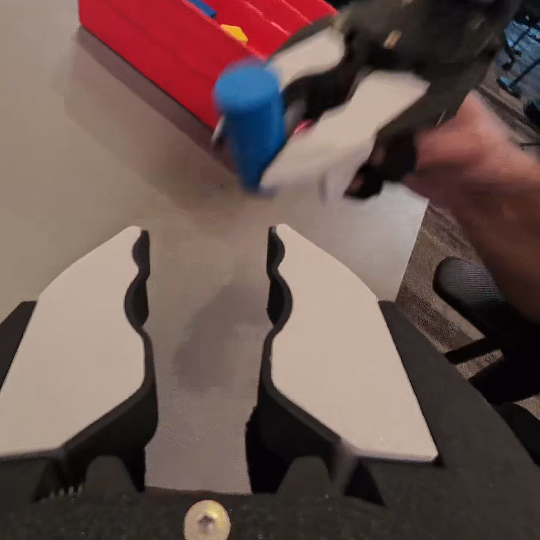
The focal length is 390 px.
- Let me know the depth of the surface at x=402, y=168. Tell me briefly.
- Its depth is about 0.220 m.
- distance from camera to the surface at x=453, y=66? Tell me briefly.
- About 0.203 m from the camera.
- does the surface at x=392, y=43 exceed 0.1 m in distance from the camera
(Y/N)
- Y
- How far off is the surface at x=527, y=209 from whoever took this picture? Tell me briefly.
- Estimated at 0.335 m.
- Let me check the distance from the surface at x=453, y=66 to the surface at x=402, y=168. Tell me briefly.
- Roughly 0.052 m in a straight line.
